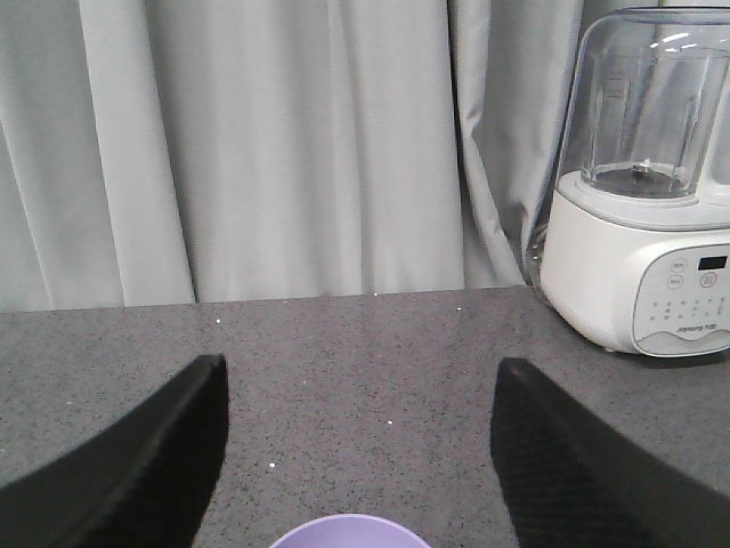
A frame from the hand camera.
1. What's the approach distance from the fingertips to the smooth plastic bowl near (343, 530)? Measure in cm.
19.9 centimetres
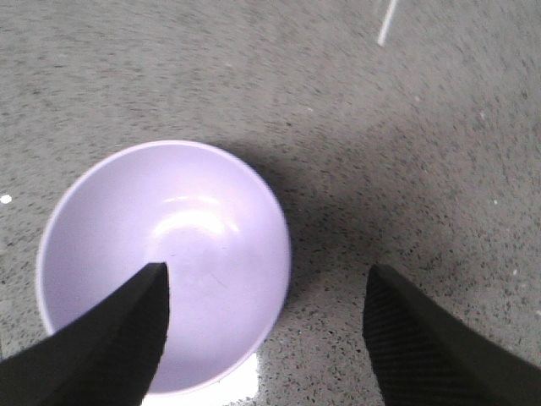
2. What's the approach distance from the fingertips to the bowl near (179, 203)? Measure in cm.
15.1 centimetres
